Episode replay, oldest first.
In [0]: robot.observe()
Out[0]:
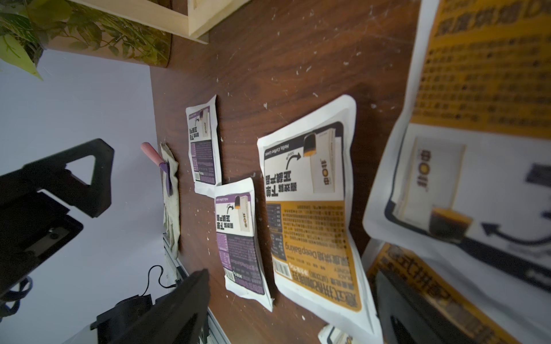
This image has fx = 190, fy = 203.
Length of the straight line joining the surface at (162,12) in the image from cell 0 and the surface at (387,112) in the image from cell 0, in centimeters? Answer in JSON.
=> {"value_cm": 25.2}
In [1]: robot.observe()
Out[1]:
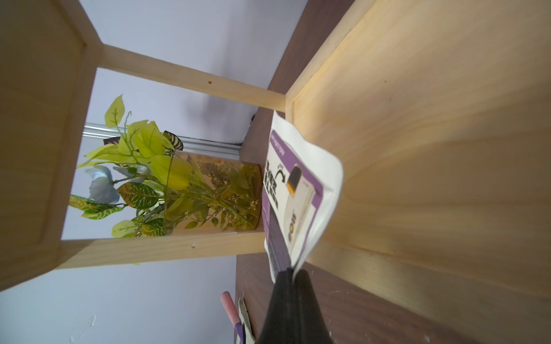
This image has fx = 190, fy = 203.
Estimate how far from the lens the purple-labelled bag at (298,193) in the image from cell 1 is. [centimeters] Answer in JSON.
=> {"value_cm": 8.4}
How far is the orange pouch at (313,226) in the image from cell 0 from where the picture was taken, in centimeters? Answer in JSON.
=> {"value_cm": 11.7}
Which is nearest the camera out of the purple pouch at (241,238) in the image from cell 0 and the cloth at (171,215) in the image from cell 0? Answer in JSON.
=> {"value": "purple pouch"}
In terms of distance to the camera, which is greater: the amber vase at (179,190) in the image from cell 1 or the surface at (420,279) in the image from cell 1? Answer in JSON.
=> {"value": "amber vase at (179,190) in the image from cell 1"}
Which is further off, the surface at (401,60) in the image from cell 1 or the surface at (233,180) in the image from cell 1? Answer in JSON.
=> {"value": "surface at (233,180) in the image from cell 1"}
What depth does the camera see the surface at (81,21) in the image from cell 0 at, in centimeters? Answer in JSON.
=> {"value_cm": 29.5}
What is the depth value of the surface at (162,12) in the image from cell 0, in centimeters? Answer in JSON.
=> {"value_cm": 20.7}
